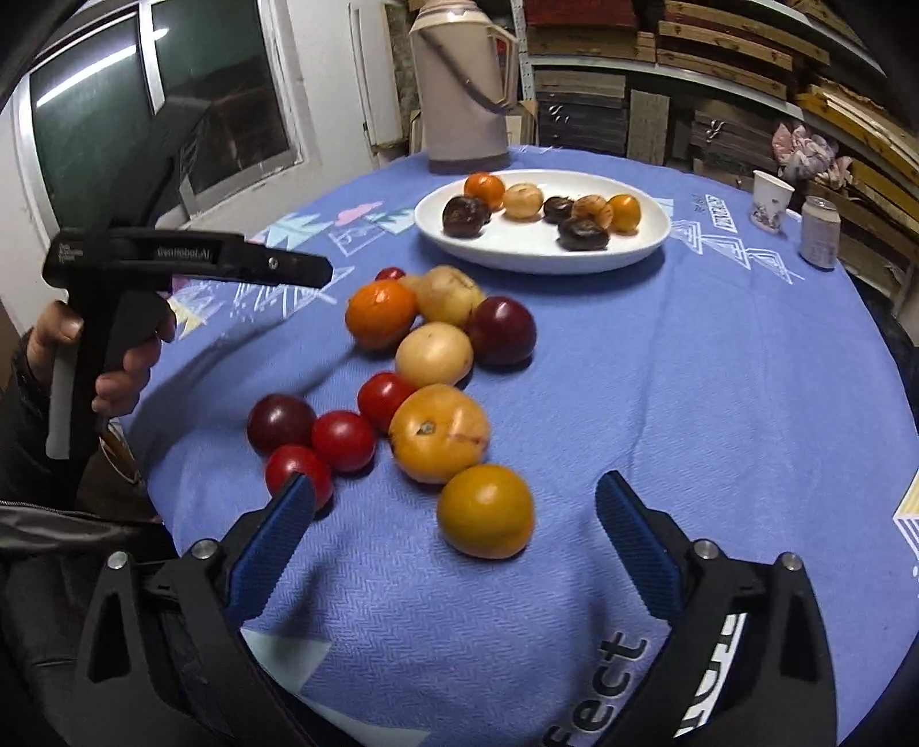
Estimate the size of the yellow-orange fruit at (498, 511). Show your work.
Real span: about 3.6 cm
Edges: (436, 511), (535, 511)
Apparent span = 535 - 436 = 99 px
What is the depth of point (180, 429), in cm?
20.2
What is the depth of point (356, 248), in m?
0.366
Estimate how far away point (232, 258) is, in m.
0.121
